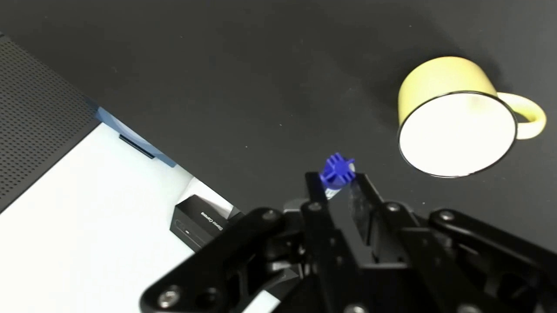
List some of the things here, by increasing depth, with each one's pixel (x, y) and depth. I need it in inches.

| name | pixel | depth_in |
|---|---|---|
| yellow enamel mug | [431, 141] | 12.0 |
| black perforated panel | [42, 116] | 31.6 |
| black camera box | [195, 221] | 33.0 |

